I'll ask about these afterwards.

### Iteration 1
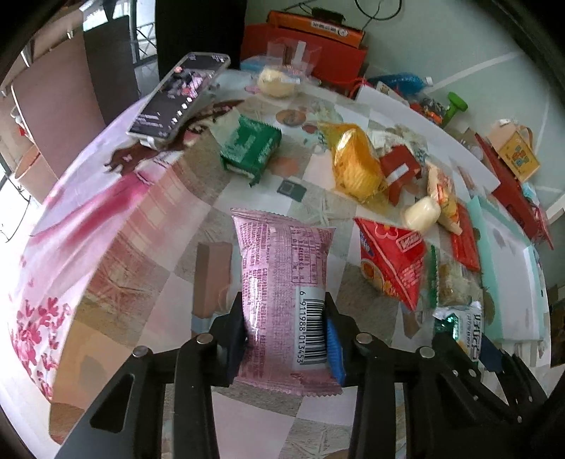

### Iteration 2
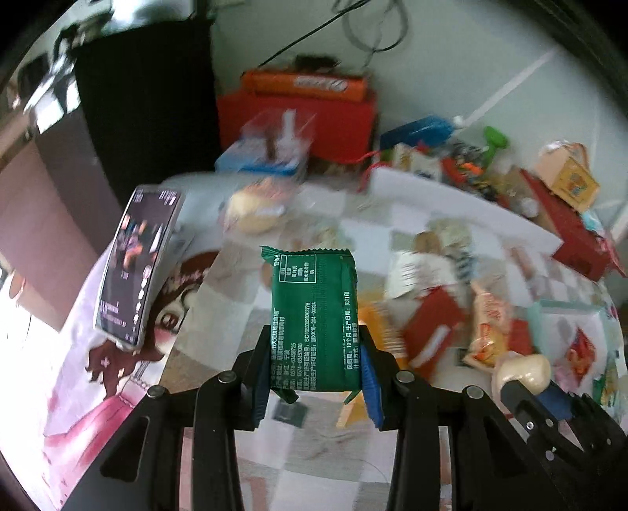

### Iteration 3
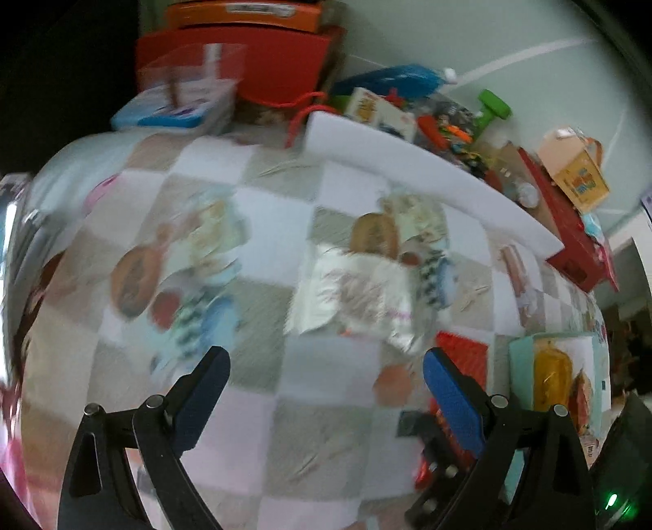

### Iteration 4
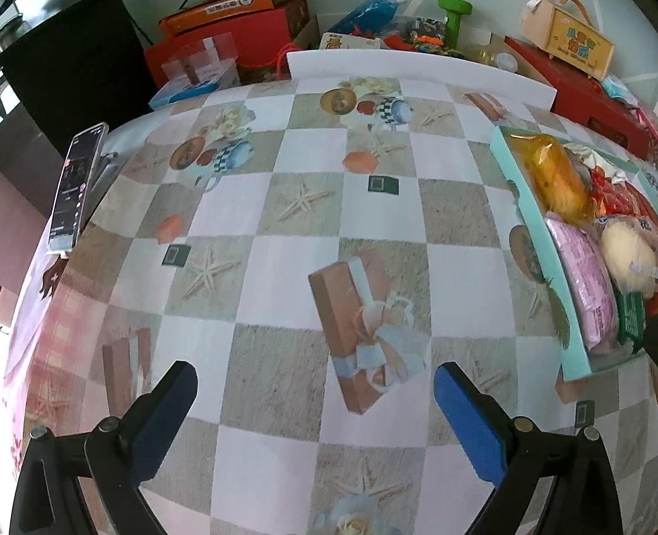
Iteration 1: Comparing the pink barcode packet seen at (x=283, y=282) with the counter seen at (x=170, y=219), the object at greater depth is the counter.
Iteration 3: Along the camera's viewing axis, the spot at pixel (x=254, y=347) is 5.4 inches out.
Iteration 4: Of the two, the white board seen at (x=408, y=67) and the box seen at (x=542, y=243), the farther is the white board.
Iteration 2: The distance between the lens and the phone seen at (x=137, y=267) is 7.4 inches.
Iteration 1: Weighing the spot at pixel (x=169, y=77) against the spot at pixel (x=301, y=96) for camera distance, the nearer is the spot at pixel (x=169, y=77).
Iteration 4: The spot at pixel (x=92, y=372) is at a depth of 6.2 inches.
